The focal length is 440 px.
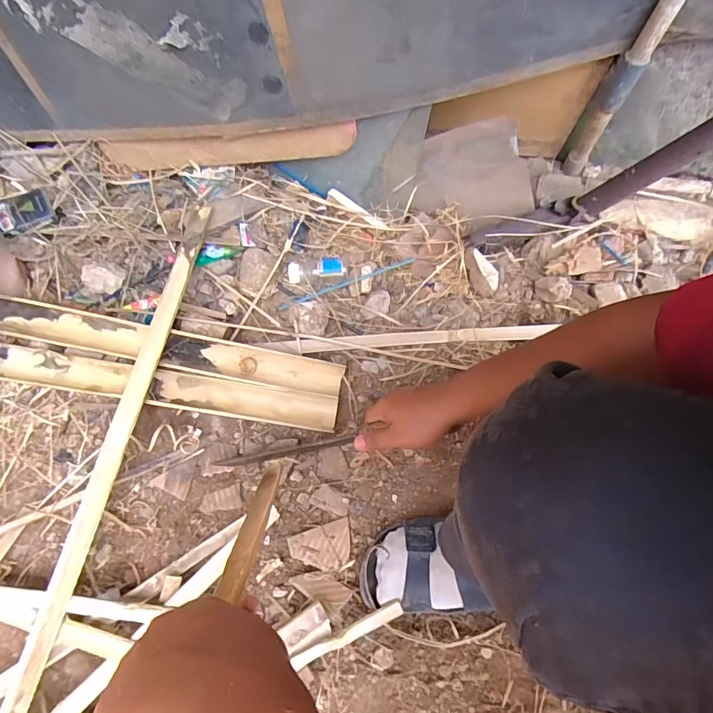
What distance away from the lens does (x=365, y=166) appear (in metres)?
0.738

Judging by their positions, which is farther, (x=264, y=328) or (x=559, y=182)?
(x=559, y=182)

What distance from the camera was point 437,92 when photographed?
0.627m

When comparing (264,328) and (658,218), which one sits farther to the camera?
(658,218)

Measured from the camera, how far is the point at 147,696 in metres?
0.189

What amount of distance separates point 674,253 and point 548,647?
814 mm

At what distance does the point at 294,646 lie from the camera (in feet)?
1.700

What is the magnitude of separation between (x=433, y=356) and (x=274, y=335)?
259 mm

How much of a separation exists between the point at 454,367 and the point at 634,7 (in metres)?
0.542

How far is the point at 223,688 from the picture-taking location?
0.177m

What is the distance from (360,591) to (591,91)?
83.3 centimetres

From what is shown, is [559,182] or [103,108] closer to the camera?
[103,108]

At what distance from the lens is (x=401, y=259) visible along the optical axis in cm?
74.6

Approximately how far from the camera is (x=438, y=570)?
524mm

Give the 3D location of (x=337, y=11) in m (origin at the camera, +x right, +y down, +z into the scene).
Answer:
(-0.023, -0.423, 0.538)

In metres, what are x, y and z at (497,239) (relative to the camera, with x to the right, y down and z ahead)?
(0.238, -0.198, 0.739)

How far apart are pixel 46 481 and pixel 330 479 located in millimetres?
416

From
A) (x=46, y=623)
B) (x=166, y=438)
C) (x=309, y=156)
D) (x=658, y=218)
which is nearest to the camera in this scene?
(x=46, y=623)

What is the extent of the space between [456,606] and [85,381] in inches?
23.89

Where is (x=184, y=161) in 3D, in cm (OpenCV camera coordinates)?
(-30.1, -34.0, 76.5)

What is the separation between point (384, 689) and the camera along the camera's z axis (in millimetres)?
540

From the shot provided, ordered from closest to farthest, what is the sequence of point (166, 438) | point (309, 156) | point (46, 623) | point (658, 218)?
point (46, 623) < point (166, 438) < point (309, 156) < point (658, 218)

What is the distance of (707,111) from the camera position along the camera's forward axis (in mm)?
734
